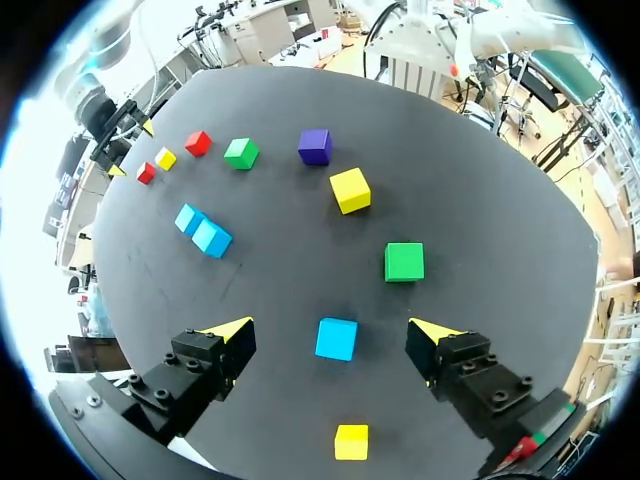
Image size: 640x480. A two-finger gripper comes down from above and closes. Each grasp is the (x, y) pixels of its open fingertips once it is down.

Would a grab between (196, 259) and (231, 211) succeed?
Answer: Yes

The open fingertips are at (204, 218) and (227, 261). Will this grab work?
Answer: No

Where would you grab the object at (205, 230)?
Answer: [[203, 266], [233, 215]]

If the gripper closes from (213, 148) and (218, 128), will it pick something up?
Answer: No

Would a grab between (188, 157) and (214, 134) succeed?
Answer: Yes

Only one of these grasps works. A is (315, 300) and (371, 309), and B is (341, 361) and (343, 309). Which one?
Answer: B

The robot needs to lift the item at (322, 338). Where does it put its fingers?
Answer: [[311, 331], [367, 339]]

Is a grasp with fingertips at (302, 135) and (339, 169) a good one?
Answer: Yes

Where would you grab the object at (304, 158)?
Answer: [[296, 152], [340, 151]]

